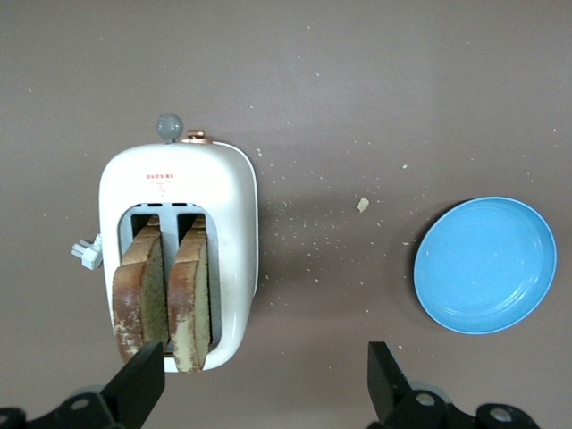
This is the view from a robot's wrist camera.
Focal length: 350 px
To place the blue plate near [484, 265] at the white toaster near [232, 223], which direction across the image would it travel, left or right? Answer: left
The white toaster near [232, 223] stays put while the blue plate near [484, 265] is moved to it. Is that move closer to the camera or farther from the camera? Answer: closer
